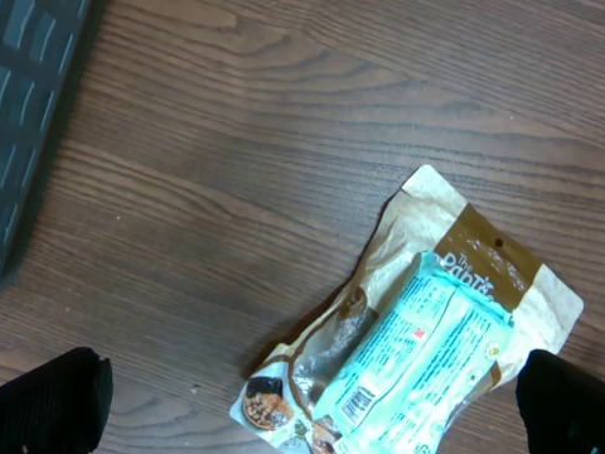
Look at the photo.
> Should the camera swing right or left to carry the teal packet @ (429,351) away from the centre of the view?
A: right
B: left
B
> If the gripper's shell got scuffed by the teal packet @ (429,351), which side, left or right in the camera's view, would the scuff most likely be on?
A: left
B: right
B
